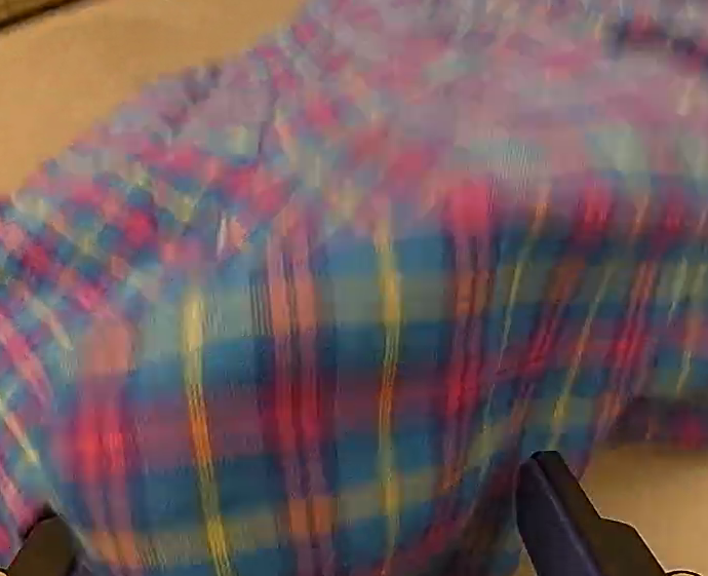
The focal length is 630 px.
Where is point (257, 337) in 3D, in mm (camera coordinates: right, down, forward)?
(-14, 7, 88)

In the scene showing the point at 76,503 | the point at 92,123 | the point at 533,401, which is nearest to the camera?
the point at 76,503

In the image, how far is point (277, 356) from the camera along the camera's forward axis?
0.290 ft

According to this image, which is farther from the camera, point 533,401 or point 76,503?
point 533,401

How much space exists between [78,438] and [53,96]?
1.007ft

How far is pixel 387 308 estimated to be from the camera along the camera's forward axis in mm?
94

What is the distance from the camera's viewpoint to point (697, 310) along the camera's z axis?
0.136m

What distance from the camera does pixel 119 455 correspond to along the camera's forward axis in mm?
85

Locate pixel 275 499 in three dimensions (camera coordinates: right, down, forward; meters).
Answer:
(-0.012, 0.031, 0.090)

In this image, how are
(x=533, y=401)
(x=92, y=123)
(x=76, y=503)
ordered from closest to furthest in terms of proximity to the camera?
(x=76, y=503) < (x=533, y=401) < (x=92, y=123)

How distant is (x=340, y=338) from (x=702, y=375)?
100 millimetres

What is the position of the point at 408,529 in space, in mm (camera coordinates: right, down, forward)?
(9, 39, 97)

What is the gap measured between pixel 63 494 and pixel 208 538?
2.3 centimetres

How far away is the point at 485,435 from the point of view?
10.7 cm

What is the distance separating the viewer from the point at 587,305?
0.118 meters

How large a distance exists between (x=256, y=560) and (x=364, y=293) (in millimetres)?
44

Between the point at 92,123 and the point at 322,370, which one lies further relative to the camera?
the point at 92,123

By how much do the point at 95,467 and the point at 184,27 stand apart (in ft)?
1.113

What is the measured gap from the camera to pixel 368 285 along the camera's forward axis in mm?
93

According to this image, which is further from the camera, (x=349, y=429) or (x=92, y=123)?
(x=92, y=123)

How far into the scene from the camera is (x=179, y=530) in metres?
0.087

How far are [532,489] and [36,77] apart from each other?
1.225 ft

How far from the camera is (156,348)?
87 mm
